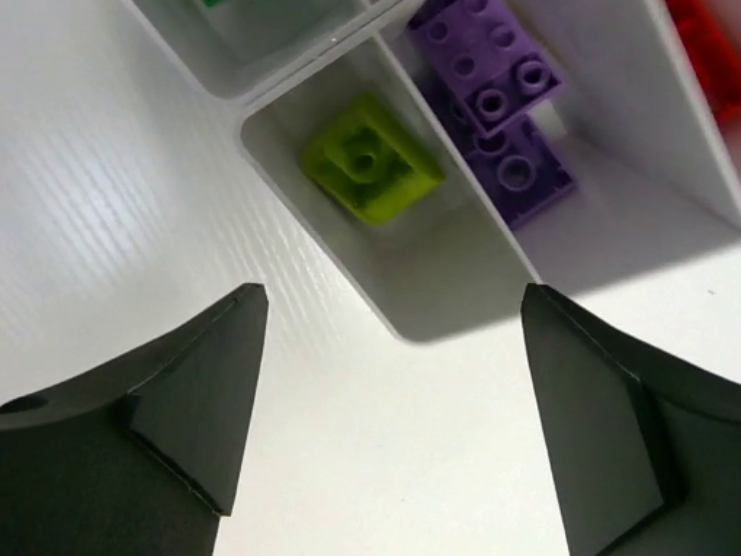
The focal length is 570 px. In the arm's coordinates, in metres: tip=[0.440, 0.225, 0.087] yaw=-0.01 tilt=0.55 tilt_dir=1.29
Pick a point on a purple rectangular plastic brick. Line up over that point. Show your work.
Purple rectangular plastic brick: at (467, 32)
Where the gripper would land: (365, 214)
Error right in the image ~ 0.036 m
Error up in the image ~ 0.064 m
Image right, in the arm's axes = (cos(yaw), sin(yaw)) = (cos(-0.01), sin(-0.01)) = (1.000, -0.010)
Image up, in the arm's axes = (-sin(yaw), cos(yaw)) = (0.010, 1.000)
Move = error right * image right + error up * image up = 0.036 * (1.000, -0.010) + 0.064 * (0.010, 1.000) = (0.037, 0.064) m
Goal = tip + move = (0.440, 0.225) + (0.037, 0.064) = (0.477, 0.289) m
Distance to move = sqrt(0.037**2 + 0.064**2) = 0.074 m
Already lined up (within 0.02 m)? 0.074 >= 0.02, so no
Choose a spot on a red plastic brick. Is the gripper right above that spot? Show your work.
Red plastic brick: at (728, 84)
Where the gripper would land: (365, 214)
Error right in the image ~ 0.109 m
Error up in the image ~ 0.049 m
Image right, in the arm's axes = (cos(yaw), sin(yaw)) = (cos(-0.01), sin(-0.01)) = (1.000, -0.010)
Image up, in the arm's axes = (-sin(yaw), cos(yaw)) = (0.010, 1.000)
Move = error right * image right + error up * image up = 0.109 * (1.000, -0.010) + 0.049 * (0.010, 1.000) = (0.109, 0.048) m
Goal = tip + move = (0.440, 0.225) + (0.109, 0.048) = (0.549, 0.273) m
Distance to move = sqrt(0.109**2 + 0.048**2) = 0.119 m
Lined up (within 0.02 m)? 0.119 >= 0.02, so no
